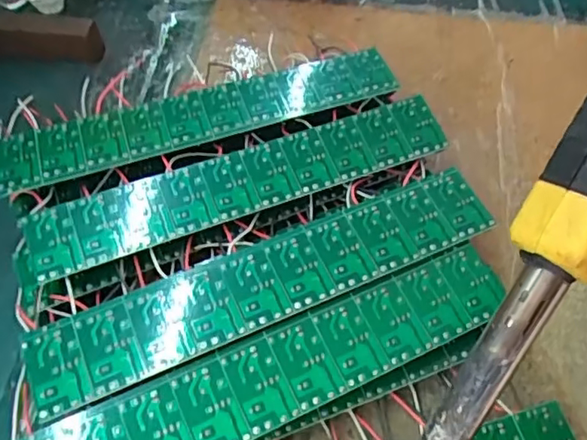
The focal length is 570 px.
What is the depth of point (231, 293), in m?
0.245
